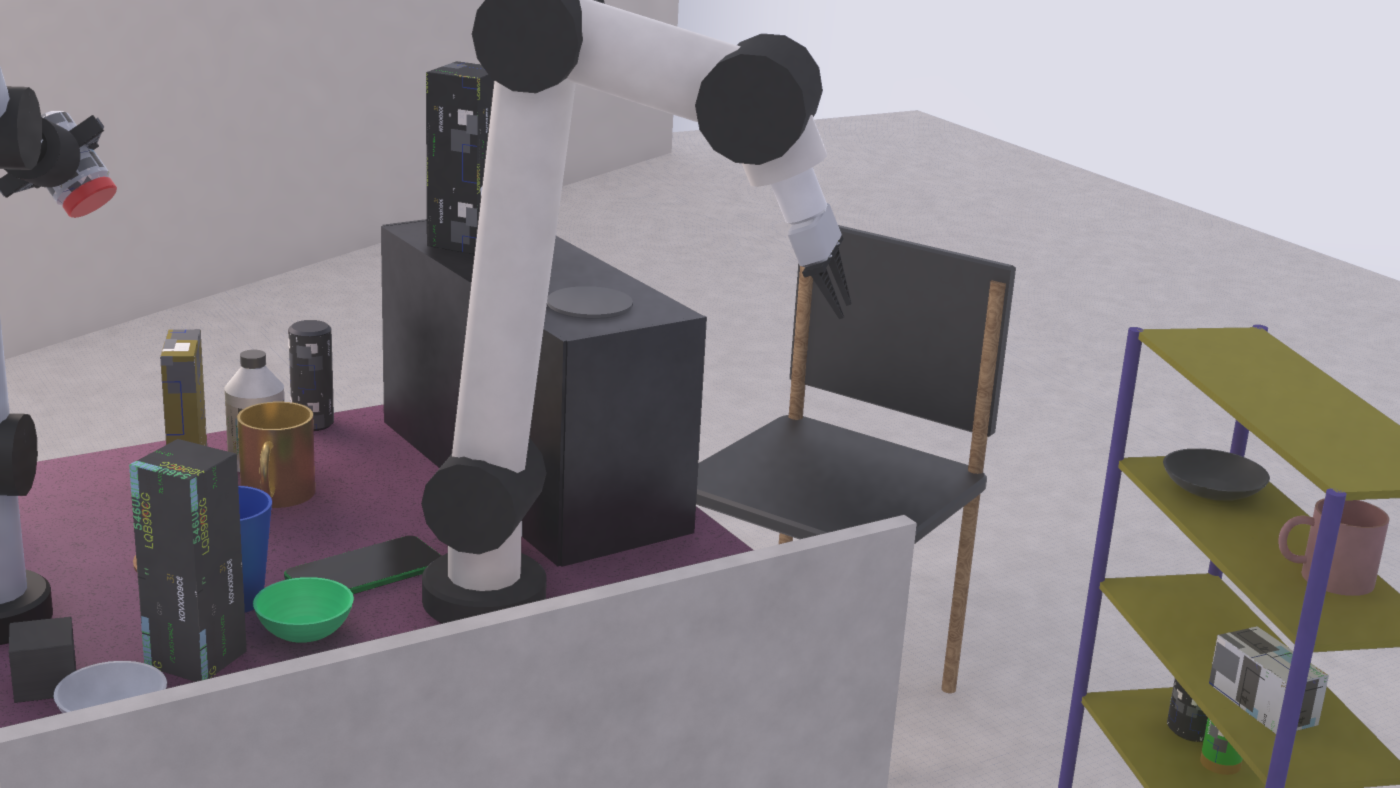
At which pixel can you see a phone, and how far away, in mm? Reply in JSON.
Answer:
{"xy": [371, 564], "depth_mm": 1879}

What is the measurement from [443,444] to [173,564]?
533mm

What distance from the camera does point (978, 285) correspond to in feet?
10.033

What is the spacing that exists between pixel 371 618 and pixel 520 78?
586mm

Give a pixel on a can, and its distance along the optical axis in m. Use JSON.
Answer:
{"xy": [312, 369], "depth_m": 2.182}

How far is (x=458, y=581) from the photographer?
178.8cm

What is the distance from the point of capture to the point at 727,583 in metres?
1.621

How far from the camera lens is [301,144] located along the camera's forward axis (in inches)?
210.39

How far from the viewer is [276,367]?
4.687 metres

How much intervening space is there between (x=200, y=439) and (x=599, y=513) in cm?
49.6

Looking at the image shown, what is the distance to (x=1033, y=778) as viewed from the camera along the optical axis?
3079 millimetres

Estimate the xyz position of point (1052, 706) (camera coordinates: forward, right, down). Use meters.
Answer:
(3.305, 0.666, 0.591)

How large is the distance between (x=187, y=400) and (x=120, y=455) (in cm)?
17.4

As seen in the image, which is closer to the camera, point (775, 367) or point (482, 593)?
point (482, 593)

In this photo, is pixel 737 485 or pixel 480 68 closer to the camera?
pixel 480 68

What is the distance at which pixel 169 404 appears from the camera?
2006 millimetres

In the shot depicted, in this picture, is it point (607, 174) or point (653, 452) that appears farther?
point (607, 174)

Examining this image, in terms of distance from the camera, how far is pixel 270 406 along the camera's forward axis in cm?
204.8

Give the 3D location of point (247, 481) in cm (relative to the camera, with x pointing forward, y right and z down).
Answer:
(200.8, -52.0, 10.0)
